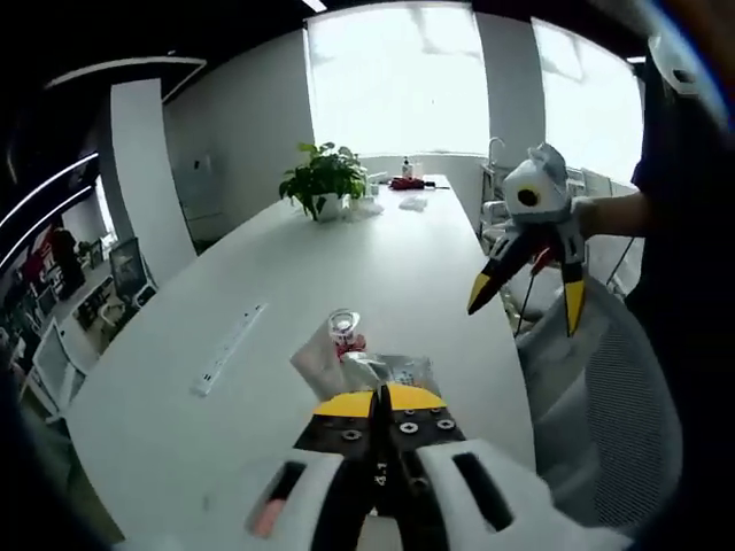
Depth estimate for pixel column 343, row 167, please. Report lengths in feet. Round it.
3
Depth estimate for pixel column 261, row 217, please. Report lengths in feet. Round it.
4
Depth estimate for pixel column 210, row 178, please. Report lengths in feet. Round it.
8
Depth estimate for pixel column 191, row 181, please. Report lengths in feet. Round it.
8
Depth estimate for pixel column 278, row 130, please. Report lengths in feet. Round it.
7
